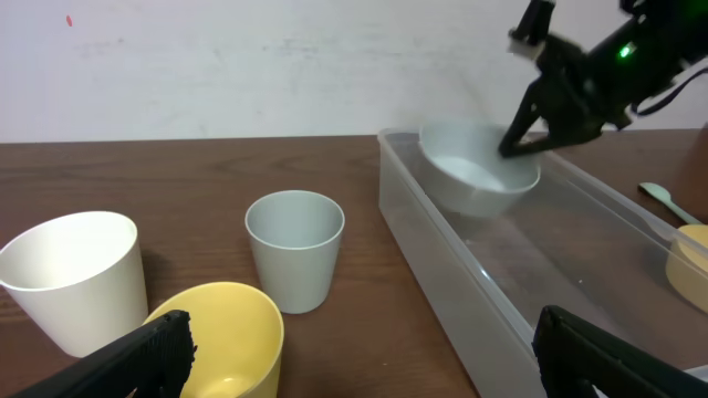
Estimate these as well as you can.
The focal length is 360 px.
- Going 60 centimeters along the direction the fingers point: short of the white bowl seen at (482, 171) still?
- no
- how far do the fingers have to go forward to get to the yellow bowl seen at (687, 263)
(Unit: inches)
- 5.7 inches
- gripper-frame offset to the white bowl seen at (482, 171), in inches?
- 5.8 inches to the right, 3.2 inches down and 12.5 inches forward
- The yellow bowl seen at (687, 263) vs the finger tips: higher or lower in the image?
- higher
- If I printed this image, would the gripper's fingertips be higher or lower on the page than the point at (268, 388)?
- higher
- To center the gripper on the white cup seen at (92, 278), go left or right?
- left
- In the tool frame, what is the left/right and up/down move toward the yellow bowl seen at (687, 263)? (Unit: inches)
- 9.7 inches to the right and 3.4 inches down
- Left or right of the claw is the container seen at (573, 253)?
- right
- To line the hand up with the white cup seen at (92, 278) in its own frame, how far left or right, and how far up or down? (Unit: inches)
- 6.3 inches to the left and 2.6 inches down
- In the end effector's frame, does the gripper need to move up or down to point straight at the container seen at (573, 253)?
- down
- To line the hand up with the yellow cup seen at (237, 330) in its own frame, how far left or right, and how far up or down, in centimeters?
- 7.7 centimeters to the left and 10.7 centimeters down
